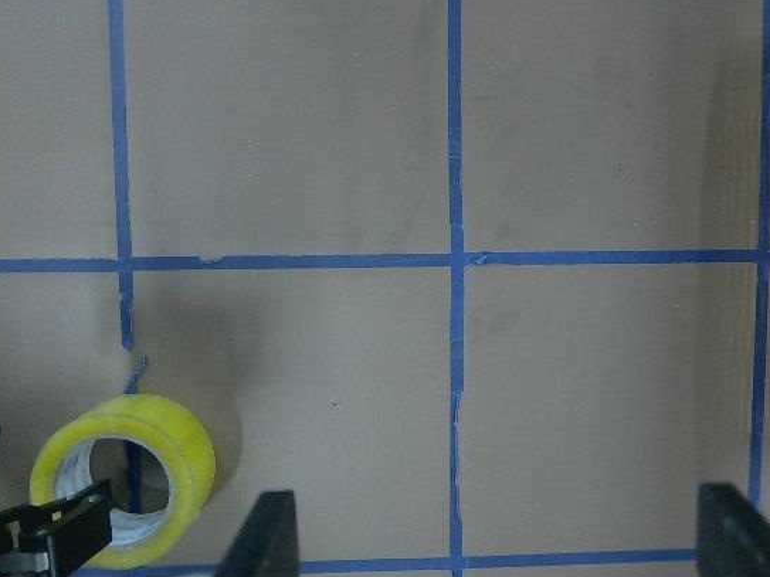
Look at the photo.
Is the target, the tape at pixel (155, 423), left or right of where the fingers are?
left
If the gripper moves 60 cm in the direction it points, is it still short of the tape at pixel (155, 423), or not?
no
